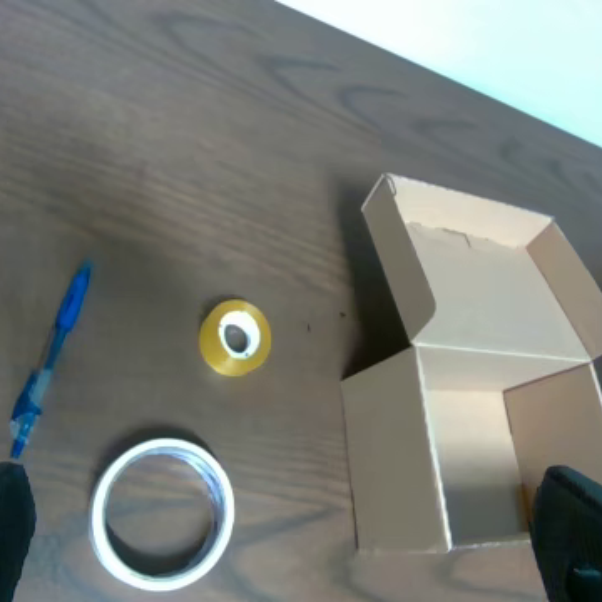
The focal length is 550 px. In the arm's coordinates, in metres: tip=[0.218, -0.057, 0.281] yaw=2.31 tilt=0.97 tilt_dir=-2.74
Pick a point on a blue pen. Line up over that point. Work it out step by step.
Blue pen: at (27, 407)
Where the gripper would land: (68, 532)
Offset right in the picture ≈ -0.037 m
Offset up in the picture ≈ 0.073 m
Picture right, in the arm's axes = (cos(yaw), sin(yaw)) = (cos(2.31), sin(2.31)) = (-0.674, 0.739)
Picture up, in the arm's axes = (-sin(yaw), cos(yaw)) = (-0.739, -0.674)
Move = offset right · picture right + offset up · picture up = -0.037 · (-0.674, 0.739) + 0.073 · (-0.739, -0.674) = (-0.029, -0.077) m
Target = tip + move = (0.218, -0.057) + (-0.029, -0.077) = (0.189, -0.134) m
Length of the move = √((-0.029)² + (-0.077)²) = 0.082 m
Lined up to begin with (within 0.02 m)? 0.082 ≥ 0.02, so no
